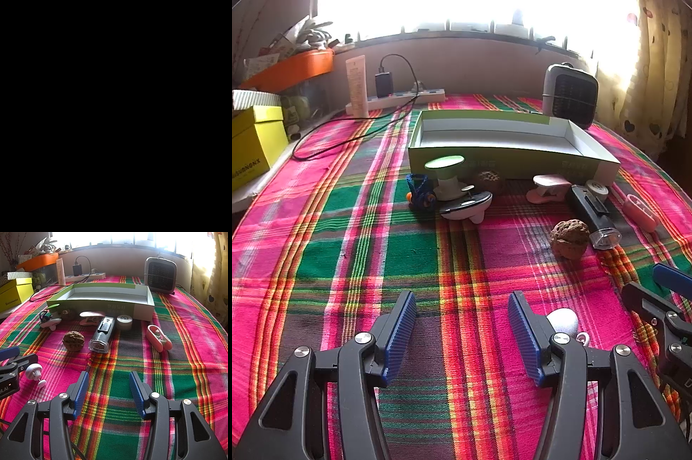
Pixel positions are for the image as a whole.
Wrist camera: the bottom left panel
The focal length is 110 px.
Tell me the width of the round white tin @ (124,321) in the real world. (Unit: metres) 0.026
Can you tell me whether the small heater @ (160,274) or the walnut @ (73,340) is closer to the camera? walnut
